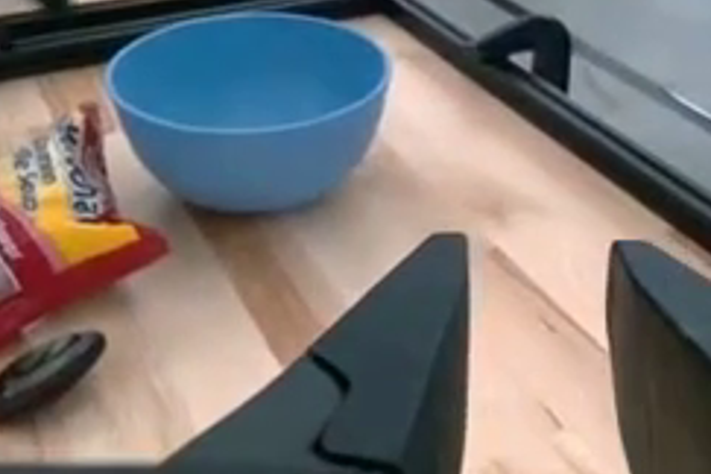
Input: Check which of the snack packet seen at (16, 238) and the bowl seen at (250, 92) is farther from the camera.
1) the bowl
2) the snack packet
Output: 1
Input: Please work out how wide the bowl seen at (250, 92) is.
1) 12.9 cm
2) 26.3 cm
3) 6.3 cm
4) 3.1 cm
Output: 1
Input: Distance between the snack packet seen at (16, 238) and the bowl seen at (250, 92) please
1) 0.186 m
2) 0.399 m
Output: 1
